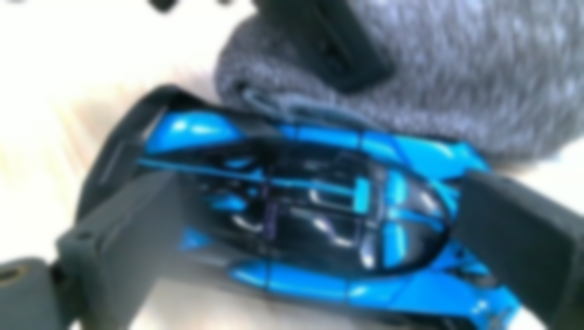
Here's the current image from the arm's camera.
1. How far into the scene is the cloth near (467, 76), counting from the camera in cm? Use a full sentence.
The estimated depth of the cloth near (467, 76) from the camera is 10.6cm.
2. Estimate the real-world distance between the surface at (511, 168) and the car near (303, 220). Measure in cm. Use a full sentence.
The direct distance between the surface at (511, 168) and the car near (303, 220) works out to 9.8cm.
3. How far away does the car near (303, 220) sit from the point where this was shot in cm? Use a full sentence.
The distance between the lens and the car near (303, 220) is 9.0cm.
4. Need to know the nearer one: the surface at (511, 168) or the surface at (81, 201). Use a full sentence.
Between the surface at (81, 201) and the surface at (511, 168), the nearer to the camera turns out to be the surface at (81, 201).
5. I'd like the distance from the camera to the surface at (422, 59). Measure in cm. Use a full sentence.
From the viewpoint of this photo, the surface at (422, 59) is 10.6cm away.
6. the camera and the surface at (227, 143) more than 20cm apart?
no
